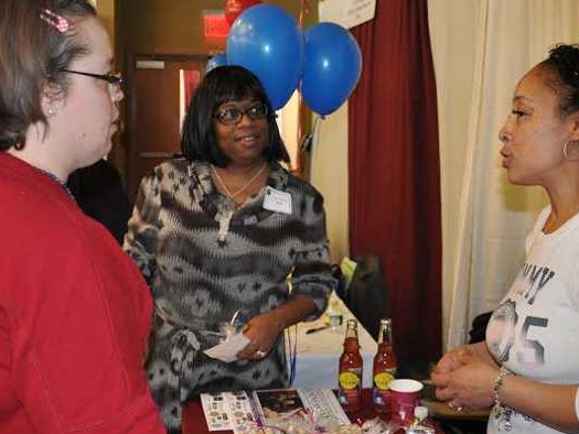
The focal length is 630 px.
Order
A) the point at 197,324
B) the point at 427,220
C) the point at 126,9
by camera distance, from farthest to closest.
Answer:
the point at 126,9, the point at 427,220, the point at 197,324

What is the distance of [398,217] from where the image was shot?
390 centimetres

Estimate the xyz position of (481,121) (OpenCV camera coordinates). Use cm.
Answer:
(91, -45, 304)

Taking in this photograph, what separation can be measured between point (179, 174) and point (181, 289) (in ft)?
1.16

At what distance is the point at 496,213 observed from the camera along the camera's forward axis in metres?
3.01

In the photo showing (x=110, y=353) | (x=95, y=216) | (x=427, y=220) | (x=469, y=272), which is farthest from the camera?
(x=427, y=220)

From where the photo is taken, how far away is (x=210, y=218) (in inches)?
72.0

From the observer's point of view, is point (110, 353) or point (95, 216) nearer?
point (110, 353)

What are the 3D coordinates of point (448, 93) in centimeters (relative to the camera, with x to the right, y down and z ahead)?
(88, -68, 352)

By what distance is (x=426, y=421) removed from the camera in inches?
59.9

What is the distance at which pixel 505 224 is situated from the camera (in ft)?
9.73

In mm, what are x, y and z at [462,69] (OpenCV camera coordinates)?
(918, -780, 3390)

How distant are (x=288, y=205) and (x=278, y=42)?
44.4 inches

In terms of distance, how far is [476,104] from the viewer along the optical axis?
3.06 metres

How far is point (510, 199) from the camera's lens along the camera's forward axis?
294 cm

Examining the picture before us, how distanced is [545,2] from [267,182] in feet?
5.18

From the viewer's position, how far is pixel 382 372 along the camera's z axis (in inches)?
64.5

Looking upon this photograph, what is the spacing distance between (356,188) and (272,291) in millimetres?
2791

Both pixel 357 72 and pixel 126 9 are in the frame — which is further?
pixel 126 9

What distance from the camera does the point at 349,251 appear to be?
486cm

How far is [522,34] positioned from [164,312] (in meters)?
2.02

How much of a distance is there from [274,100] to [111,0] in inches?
130

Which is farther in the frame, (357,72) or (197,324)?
(357,72)
